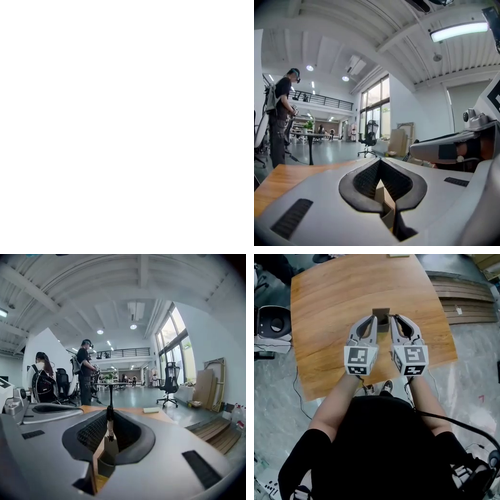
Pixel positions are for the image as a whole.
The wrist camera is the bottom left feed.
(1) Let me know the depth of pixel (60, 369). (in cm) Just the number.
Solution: 142.5
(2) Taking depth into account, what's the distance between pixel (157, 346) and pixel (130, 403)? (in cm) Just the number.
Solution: 495.1
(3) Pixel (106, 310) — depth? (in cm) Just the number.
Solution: 377.6
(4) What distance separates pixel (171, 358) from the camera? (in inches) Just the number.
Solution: 155.5
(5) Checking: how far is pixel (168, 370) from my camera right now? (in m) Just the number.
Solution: 1.902
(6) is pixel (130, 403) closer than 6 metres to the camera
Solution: Yes
